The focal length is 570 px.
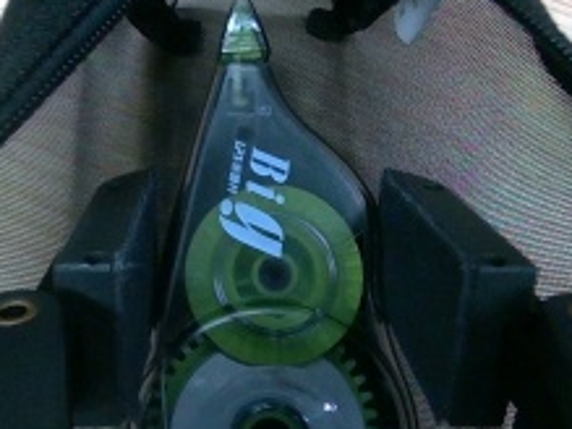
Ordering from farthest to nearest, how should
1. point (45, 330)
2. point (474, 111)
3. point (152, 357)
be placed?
point (474, 111) → point (152, 357) → point (45, 330)

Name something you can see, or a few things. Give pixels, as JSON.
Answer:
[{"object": "black mesh zip pouch", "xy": [11, 100]}, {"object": "clear correction tape dispenser", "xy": [259, 270]}]

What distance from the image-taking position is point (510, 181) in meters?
0.155

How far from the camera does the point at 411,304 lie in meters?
0.089

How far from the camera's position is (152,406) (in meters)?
0.084

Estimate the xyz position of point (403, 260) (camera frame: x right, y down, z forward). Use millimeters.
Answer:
(18, 7, 92)

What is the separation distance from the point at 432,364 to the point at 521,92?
0.338 feet

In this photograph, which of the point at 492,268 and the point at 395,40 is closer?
the point at 492,268

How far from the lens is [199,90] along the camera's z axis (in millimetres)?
146

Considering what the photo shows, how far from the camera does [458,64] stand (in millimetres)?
159

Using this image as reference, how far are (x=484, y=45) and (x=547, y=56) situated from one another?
1.7 centimetres

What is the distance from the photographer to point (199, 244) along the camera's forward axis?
0.089 meters

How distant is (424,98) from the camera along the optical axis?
0.156 meters

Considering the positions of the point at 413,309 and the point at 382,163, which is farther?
the point at 382,163

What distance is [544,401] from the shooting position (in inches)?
2.75

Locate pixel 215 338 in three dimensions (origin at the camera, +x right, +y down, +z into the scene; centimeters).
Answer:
(-1.1, 1.9, 8.6)

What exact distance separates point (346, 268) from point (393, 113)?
2.89 inches
